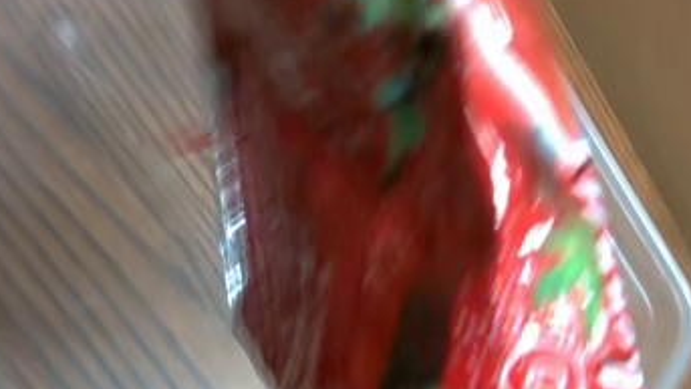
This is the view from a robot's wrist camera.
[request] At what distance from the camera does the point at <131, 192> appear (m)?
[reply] 0.246 m, roughly.
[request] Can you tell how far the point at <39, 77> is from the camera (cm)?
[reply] Looks like 24.3 cm.
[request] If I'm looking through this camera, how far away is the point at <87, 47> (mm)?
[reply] I'd say 253 mm.
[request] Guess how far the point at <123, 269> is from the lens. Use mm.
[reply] Its depth is about 238 mm.
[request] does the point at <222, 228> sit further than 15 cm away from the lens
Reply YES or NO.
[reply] YES.
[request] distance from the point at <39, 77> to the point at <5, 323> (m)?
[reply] I'd say 0.085 m.
